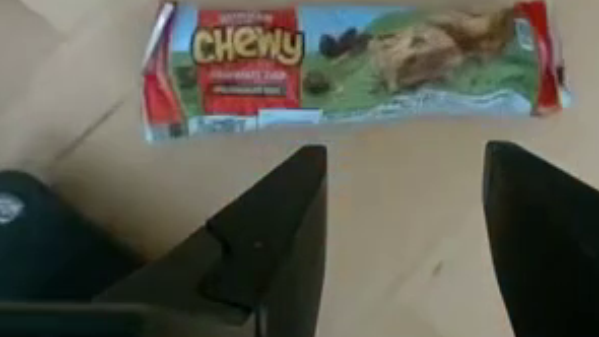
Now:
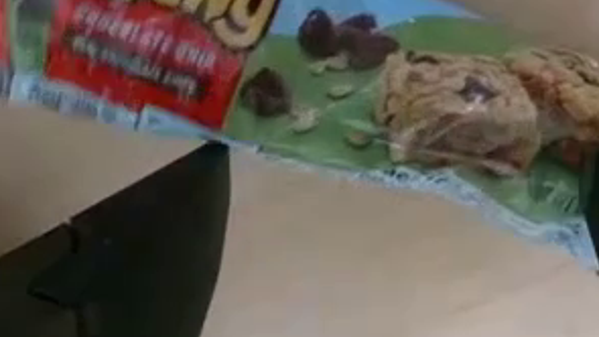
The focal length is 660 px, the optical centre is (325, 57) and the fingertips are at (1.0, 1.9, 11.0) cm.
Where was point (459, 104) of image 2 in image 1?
[414, 51]
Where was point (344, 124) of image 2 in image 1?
[360, 83]
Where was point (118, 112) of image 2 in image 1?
[246, 119]
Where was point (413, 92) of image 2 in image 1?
[388, 53]
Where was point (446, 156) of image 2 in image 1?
[418, 79]
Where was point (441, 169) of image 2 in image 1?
[418, 88]
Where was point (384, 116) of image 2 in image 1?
[379, 71]
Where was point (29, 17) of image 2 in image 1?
[187, 87]
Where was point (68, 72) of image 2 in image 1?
[215, 107]
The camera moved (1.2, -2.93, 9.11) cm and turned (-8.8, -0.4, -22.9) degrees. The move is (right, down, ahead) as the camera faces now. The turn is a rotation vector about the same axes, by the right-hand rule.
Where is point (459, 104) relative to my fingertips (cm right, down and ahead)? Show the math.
In image 1: (414, 51)
Lens distortion: small
Corrected for the turn = (414, 51) rotated by (8.8, 0.4, 22.9) degrees = (435, -12)
Shift in y = -12 − 104 = -116 px
Pixels from centre = -12 − 57 = -69 px
Depth = (focal length × move down − pixels from centre × move ahead) ÷ shift = (660 × (-2.93) − (-69) × 9.11) ÷ (-116) = (-1933.8 − (-628.59)) ÷ (-116) = -1305.21 ÷ (-116) = 11.3 cm
Right of the camera = (x − centre x) × depth ÷ focal length = (459 − 325) × 11.3 ÷ 660 = 2.3 cm
Down from the camera = (y − centre y) × depth ÷ focal length = (104 − 57) × 11.3 ÷ 660 = 0.8 cm
Offset = (right, down, depth) − fingertips = (2.3, 0.8, 11.3) − (1.0, 1.9, 11.0) = (1.3, -1.1, 0.3) cm
If I closed now, would that point be between the fingertips? maybe
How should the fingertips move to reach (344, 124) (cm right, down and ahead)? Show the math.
In image 1: (360, 83)
Lens distortion: small
Corrected for the turn = (360, 83) rotated by (8.8, 0.4, 22.9) degrees = (372, -3)
Shift in y = -3 − 124 = -127 px
Pixels from centre = -3 − 57 = -60 px
Depth = (focal length × move down − pixels from centre × move ahead) ÷ shift = (660 × (-2.93) − (-60) × 9.11) ÷ (-127) = (-1933.8 − (-546.6)) ÷ (-127) = -1387.2 ÷ (-127) = 10.9 cm
Right of the camera = (x − centre x) × depth ÷ focal length = (344 − 325) × 10.9 ÷ 660 = 0.3 cm
Down from the camera = (y − centre y) × depth ÷ focal length = (124 − 57) × 10.9 ÷ 660 = 1.1 cm
Offset = (right, down, depth) − fingertips = (0.3, 1.1, 10.9) − (1.0, 1.9, 11.0) = (-0.7, -0.8, -0.1) cm
If I closed now, would that point be between the fingertips? yes
